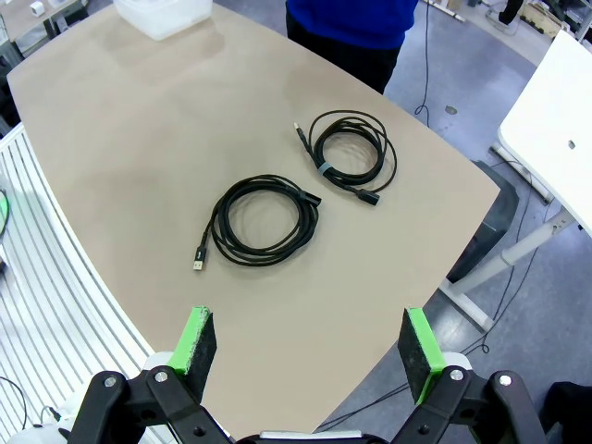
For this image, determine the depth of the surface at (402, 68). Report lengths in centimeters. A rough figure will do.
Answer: 206 cm
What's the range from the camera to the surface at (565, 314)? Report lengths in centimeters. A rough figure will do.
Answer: 132 cm
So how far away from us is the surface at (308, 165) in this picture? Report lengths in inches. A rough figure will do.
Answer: 21 in
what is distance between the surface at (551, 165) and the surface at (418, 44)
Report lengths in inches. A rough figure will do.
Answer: 83 in
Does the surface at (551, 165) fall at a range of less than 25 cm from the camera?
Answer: no
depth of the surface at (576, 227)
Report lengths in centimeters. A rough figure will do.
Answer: 155 cm
